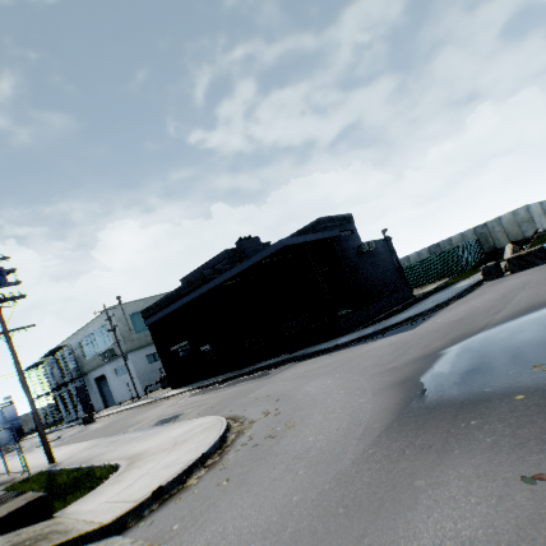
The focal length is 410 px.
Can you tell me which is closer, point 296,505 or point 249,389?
point 296,505

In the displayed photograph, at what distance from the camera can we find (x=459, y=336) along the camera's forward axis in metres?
10.9

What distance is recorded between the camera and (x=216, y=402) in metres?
17.5

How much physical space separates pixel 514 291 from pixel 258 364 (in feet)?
51.1

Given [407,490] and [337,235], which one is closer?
[407,490]

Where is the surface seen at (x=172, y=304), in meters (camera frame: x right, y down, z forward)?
(-7.02, 2.34, 29.11)

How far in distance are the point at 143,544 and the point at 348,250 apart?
75.2ft

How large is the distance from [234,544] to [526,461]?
3381 millimetres

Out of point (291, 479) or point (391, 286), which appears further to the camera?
point (391, 286)

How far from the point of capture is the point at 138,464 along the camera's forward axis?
1026 cm

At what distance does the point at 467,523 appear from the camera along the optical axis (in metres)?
3.37

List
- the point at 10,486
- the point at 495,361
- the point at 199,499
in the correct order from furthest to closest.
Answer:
the point at 10,486 → the point at 495,361 → the point at 199,499

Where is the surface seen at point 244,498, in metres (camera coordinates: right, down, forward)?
(-0.42, 3.37, 5.93)

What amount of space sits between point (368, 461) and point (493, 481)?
192 cm

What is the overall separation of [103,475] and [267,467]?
635cm

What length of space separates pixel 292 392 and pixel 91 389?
152 ft

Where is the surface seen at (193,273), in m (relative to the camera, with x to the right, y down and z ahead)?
(-6.65, 0.21, 34.75)

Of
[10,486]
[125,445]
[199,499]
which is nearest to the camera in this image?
[199,499]

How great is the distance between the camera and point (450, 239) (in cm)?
4072

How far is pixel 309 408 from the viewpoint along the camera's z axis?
970cm

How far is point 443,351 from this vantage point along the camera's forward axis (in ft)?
32.6

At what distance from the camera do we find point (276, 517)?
493 cm

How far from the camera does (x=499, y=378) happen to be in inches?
257
